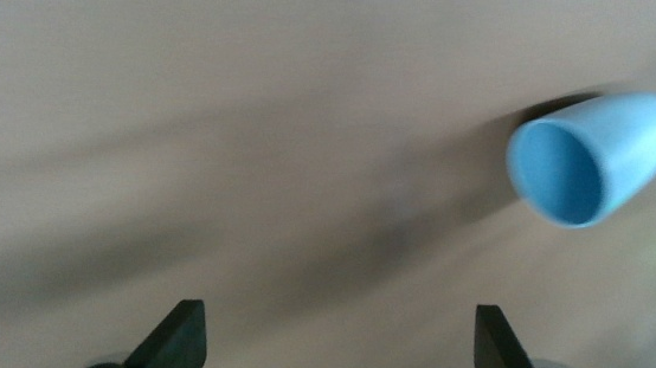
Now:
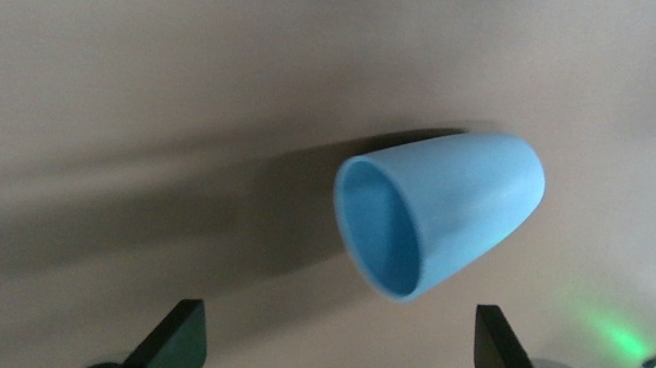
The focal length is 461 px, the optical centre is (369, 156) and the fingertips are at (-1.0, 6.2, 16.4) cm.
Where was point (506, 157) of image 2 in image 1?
[655, 109]
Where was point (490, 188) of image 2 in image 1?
[649, 133]
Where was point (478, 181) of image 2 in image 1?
[642, 128]
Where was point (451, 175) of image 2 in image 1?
[623, 125]
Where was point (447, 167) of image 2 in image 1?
[617, 119]
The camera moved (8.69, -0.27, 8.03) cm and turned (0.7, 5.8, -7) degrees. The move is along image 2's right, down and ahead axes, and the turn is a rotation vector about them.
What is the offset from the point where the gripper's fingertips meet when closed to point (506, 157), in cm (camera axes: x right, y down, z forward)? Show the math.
Match in image 1: (655, 109)
Lens distortion: small
Corrected for the turn = (655, 109) rotated by (-0.7, -5.8, 7) degrees = (597, 148)
Parallax in x = 597 - 506 = 91 px
Pixels from centre = 597 - 369 = 228 px
Depth = (focal length * move right - pixels from centre * move ahead) / parallax = (461 * 8.69 - 228 * 8.03) / 91 = (4006.09 - 1830.84) / 91 = 2175.25 / 91 = 23.9 cm
Right of the camera = (x - centre x) * depth / focal length = (506 - 369) * 23.9 / 461 = 7.1 cm
Down from the camera = (y - centre y) * depth / focal length = (157 - 156) * 23.9 / 461 = 0.1 cm
Offset = (right, down, depth) - fingertips = (7.1, 0.1, 23.9) - (-1.0, 6.2, 16.4) = (8.1, -6.1, 7.5) cm
Between the fingers? no
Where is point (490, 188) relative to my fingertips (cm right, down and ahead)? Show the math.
Match in image 1: (649, 133)
Lens distortion: small
Corrected for the turn = (649, 133) rotated by (-0.7, -5.8, 7) degrees = (589, 169)
Parallax in x = 589 - 490 = 99 px
Pixels from centre = 589 - 369 = 220 px
Depth = (focal length * move right - pixels from centre * move ahead) / parallax = (461 * 8.69 - 220 * 8.03) / 99 = (4006.09 - 1766.6) / 99 = 2239.49 / 99 = 22.6 cm
Right of the camera = (x - centre x) * depth / focal length = (490 - 369) * 22.6 / 461 = 5.9 cm
Down from the camera = (y - centre y) * depth / focal length = (188 - 156) * 22.6 / 461 = 1.6 cm
Offset = (right, down, depth) - fingertips = (5.9, 1.6, 22.6) - (-1.0, 6.2, 16.4) = (6.9, -4.6, 6.2) cm
Between the fingers? no
